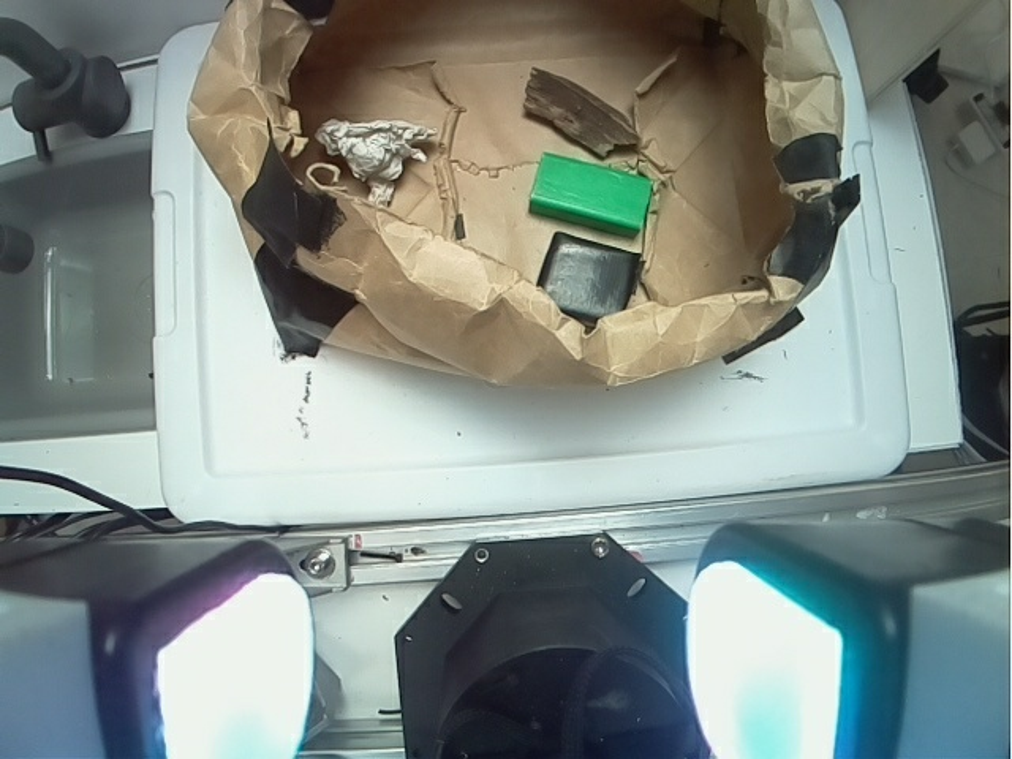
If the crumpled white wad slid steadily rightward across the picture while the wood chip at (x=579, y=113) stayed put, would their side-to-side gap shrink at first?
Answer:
yes
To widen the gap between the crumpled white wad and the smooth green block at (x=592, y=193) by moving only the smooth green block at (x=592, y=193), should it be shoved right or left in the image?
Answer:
right
